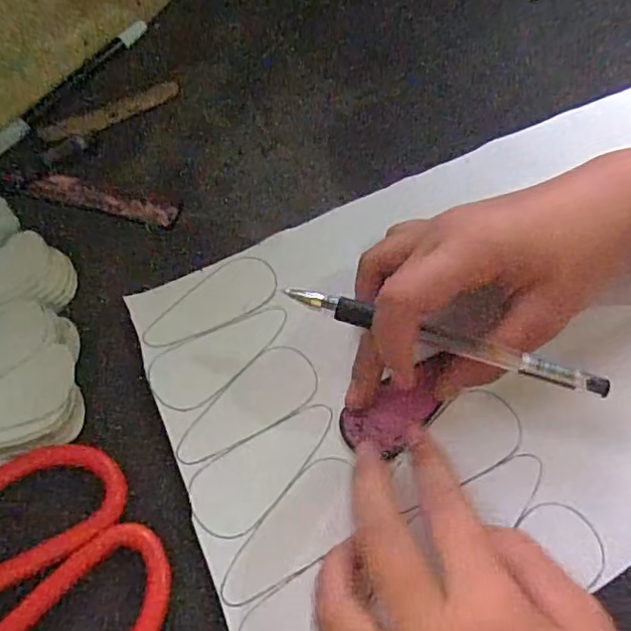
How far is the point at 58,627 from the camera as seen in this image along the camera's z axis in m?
0.217

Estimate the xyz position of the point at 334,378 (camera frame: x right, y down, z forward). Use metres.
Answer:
(0.009, 0.029, 0.268)

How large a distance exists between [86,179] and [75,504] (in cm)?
18.4

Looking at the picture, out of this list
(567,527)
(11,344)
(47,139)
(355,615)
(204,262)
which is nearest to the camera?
(355,615)

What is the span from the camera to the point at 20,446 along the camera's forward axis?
0.250 m

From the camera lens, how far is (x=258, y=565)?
0.232 metres

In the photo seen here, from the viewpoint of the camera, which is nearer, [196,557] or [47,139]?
[196,557]

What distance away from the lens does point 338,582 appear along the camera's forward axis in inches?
7.93

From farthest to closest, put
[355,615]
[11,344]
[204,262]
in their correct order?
1. [204,262]
2. [11,344]
3. [355,615]

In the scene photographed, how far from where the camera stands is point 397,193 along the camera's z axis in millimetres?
320

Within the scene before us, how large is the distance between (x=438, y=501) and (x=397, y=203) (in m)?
0.167

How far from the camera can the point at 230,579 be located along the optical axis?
8.96 inches

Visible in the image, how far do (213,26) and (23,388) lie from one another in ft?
0.933

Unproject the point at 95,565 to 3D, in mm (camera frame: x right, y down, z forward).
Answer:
(-86, 97, 227)

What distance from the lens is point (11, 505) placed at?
0.786ft

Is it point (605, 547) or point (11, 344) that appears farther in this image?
point (11, 344)

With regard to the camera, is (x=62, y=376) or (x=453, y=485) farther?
(x=62, y=376)

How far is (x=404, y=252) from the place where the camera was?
264 mm

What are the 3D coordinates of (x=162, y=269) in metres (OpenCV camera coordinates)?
(-0.081, -0.024, 0.298)

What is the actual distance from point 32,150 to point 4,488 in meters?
0.196

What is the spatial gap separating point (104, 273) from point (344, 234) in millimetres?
128

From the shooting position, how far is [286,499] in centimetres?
24.5

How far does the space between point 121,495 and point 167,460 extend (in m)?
0.022
